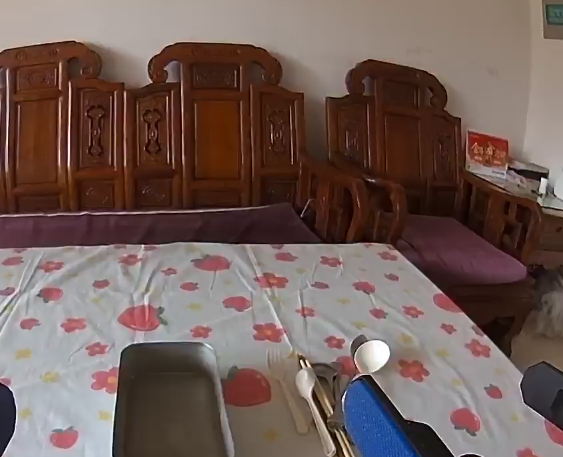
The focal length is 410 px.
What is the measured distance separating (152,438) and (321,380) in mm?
244

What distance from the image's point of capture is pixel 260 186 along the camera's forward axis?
1.60 m

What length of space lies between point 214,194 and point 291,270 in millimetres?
772

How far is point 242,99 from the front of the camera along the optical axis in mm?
1542

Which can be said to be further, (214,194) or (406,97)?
(406,97)

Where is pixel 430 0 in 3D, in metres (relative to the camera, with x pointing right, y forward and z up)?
(0.766, 1.651, 1.068)

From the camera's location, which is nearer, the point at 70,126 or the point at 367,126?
the point at 70,126

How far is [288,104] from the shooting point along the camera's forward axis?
159.4cm

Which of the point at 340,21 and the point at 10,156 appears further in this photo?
the point at 340,21

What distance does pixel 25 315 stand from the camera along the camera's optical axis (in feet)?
1.93

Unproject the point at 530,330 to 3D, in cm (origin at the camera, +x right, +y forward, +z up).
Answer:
(120.8, 163.7, -42.6)

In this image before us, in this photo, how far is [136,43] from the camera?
1421 mm

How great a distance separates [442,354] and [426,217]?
116.2cm

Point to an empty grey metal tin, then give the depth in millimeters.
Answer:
(172,420), 440 millimeters

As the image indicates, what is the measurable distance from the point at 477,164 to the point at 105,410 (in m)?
1.92

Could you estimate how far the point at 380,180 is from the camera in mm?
1229

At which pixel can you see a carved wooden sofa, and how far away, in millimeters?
(75, 160), 1402 millimeters

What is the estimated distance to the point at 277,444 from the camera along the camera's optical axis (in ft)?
1.42

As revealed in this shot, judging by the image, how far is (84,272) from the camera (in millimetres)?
755
